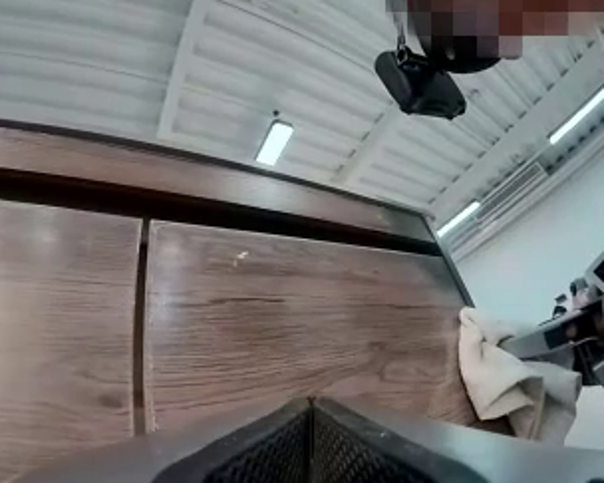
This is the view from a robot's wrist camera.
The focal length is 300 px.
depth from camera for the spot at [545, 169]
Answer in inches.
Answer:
153.9 in.
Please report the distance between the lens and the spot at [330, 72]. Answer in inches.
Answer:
92.5 in.
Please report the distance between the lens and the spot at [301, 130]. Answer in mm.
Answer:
2792 mm.
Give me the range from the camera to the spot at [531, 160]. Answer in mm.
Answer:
3480 mm.
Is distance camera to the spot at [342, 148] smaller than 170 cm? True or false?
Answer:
False.
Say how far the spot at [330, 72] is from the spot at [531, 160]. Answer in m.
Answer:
3.162 m.
